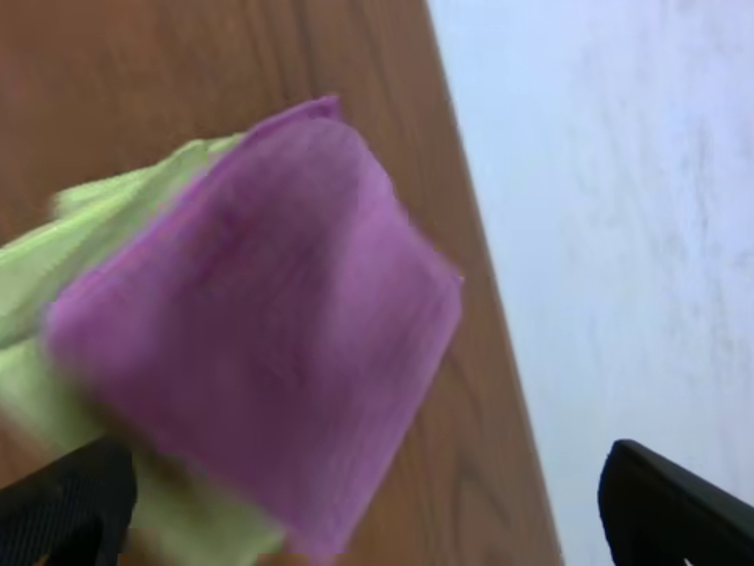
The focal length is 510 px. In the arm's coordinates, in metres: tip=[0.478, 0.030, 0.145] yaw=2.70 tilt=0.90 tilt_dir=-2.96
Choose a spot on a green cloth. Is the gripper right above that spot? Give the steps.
Green cloth: at (13, 307)
Spot straight below the gripper: (131, 387)
Gap right in the image ≈ -0.025 m
Gap up in the image ≈ 0.025 m
Image right, in the arm's axes = (cos(yaw), sin(yaw)) = (cos(2.70), sin(2.70)) = (-0.904, 0.427)
Image up, in the arm's axes = (-sin(yaw), cos(yaw)) = (-0.427, -0.904)
Move = gap right × image right + gap up × image up = -0.025 × (-0.904, 0.427) + 0.025 × (-0.427, -0.904) = (0.012, -0.033) m
Goal = tip + move = (0.478, 0.030) + (0.012, -0.033) = (0.490, -0.003) m
Distance to move = √(0.012² + (-0.033)²) = 0.035 m
Lined up (within 0.02 m)? 0.035 ≥ 0.02, so no
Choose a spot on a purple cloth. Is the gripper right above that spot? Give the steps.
Purple cloth: at (263, 299)
Spot straight below the gripper: (131, 387)
Gap right in the image ≈ 0.046 m
Gap up in the image ≈ 0.029 m
Image right, in the arm's axes = (cos(yaw), sin(yaw)) = (cos(2.70), sin(2.70)) = (-0.904, 0.427)
Image up, in the arm's axes = (-sin(yaw), cos(yaw)) = (-0.427, -0.904)
Move = gap right × image right + gap up × image up = 0.046 × (-0.904, 0.427) + 0.029 × (-0.427, -0.904) = (-0.054, -0.007) m
Goal = tip + move = (0.478, 0.030) + (-0.054, -0.007) = (0.424, 0.023) m
Distance to move = √((-0.054)² + (-0.007)²) = 0.054 m
Lined up (within 0.02 m)? 0.054 ≥ 0.02, so no
